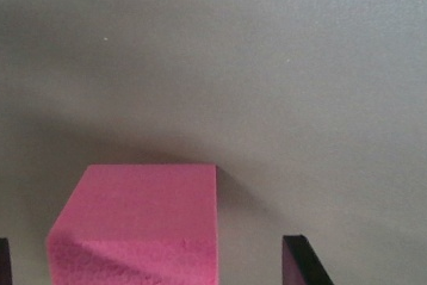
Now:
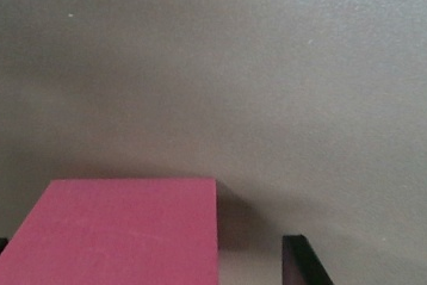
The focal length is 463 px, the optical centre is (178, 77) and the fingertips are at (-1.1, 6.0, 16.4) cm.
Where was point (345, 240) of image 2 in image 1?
[334, 221]
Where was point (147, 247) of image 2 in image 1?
[165, 212]
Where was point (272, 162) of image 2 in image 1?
[264, 149]
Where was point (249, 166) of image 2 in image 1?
[246, 150]
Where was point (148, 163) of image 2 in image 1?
[156, 143]
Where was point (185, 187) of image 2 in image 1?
[192, 172]
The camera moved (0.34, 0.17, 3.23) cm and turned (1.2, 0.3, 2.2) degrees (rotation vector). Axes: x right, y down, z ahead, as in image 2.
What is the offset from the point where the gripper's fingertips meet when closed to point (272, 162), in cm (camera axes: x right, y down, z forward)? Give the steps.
Same point in image 1: (264, 149)
Lens distortion: small
With the camera's turn undone = (264, 149) rotated by (-1.2, -0.3, -2.2) degrees = (265, 156)
Disparity in x = 265 - 272 = -7 px, too small to triangulate
Depth by eye ~ 15.6 cm
Right of the camera = (x - centre x) * depth / focal length = (272 - 178) * 15.6 / 463 = 3.2 cm
Down from the camera = (y - centre y) * depth / focal length = (162 - 77) * 15.6 / 463 = 2.9 cm
From the fingertips = (right, down, depth) - fingertips = (3.2, 2.9, 15.6) - (-1.1, 6.0, 16.4) = (4.3, -3.1, -0.8) cm
Between the fingers? no
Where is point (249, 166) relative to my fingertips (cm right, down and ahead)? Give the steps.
Same point in image 1: (246, 150)
Lens distortion: small
With the camera's turn undone = (246, 150) rotated by (-1.2, -0.3, -2.2) degrees = (247, 157)
Disparity in y = 157 - 166 = -9 px, too small to triangulate
Depth by eye ~ 15.7 cm
Right of the camera = (x - centre x) * depth / focal length = (249 - 178) * 15.7 / 463 = 2.4 cm
Down from the camera = (y - centre y) * depth / focal length = (166 - 77) * 15.7 / 463 = 3.0 cm
From the fingertips = (right, down, depth) - fingertips = (2.4, 3.0, 15.7) - (-1.1, 6.0, 16.4) = (3.5, -3.0, -0.7) cm
Between the fingers? no
